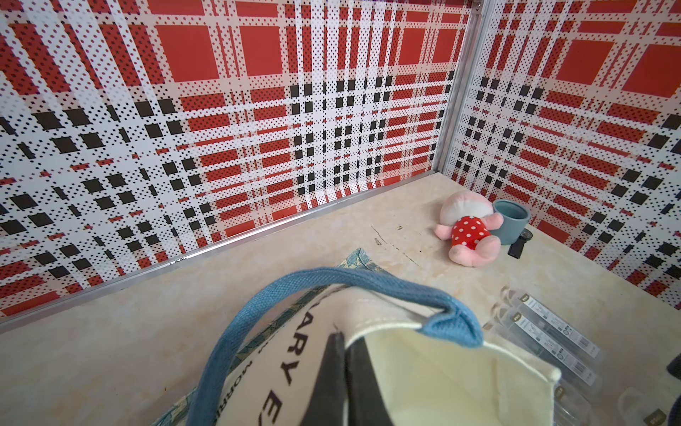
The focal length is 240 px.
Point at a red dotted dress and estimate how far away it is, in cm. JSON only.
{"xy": [469, 231], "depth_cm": 49.6}
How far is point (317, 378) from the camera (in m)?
0.073
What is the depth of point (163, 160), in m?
0.436
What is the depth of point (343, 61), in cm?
51.3
